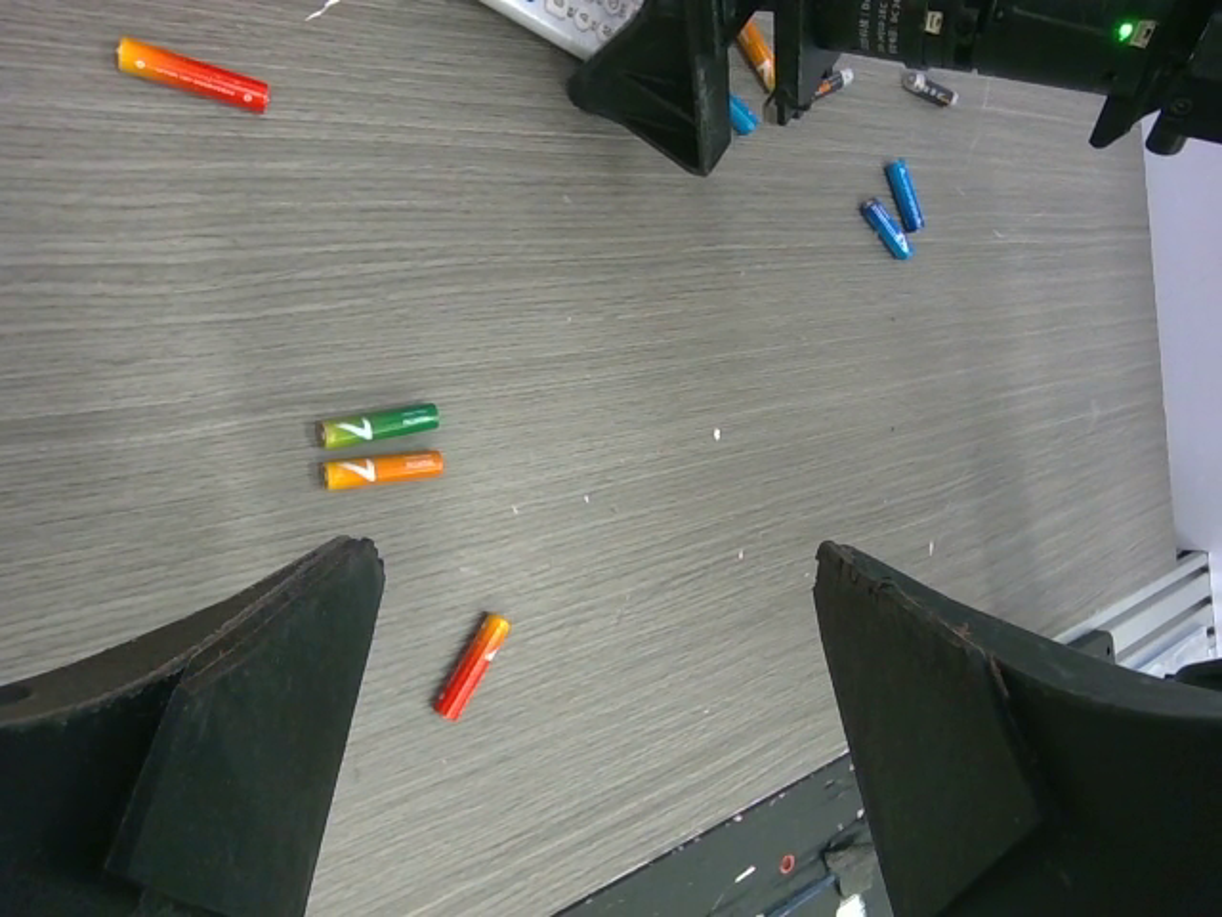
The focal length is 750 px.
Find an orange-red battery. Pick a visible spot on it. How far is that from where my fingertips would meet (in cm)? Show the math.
Where the fingertips would meet: at (596, 554), depth ≈ 14.9 cm
Orange-red battery: at (493, 629), depth ≈ 29.4 cm
Forward = object depth − fingertip depth = 29.4 − 14.9 = 14.5 cm
Right of the fingertips ≈ -4.3 cm
Down from the fingertips ≈ 4.7 cm
Distance = √(forward² + right² + down²) = √(14.5² + (-4.3)² + 4.7²) = 15.8 cm
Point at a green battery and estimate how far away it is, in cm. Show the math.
Position in the image: (346, 430)
Edges: (319, 436), (437, 415)
Size in the image = √((437 − 319)² + (436 − 415)²) = 120 px
Physical size ≈ 4.3 cm
Distance = focal length × physical size ÷ size in the image = 750 × 4.3 ÷ 120 = 26.9 cm
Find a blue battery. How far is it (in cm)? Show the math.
Position in the image: (898, 170)
Edges: (893, 163), (916, 230)
Size in the image = √((916 − 893)² + (230 − 163)²) = 71 px
Physical size ≈ 4.1 cm
Distance = focal length × physical size ÷ size in the image = 750 × 4.1 ÷ 71 = 43.3 cm
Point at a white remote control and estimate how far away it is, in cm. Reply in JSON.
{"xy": [579, 27], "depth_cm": 30.3}
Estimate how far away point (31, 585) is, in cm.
22.2
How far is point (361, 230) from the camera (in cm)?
27.6
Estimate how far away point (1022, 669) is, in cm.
8.0
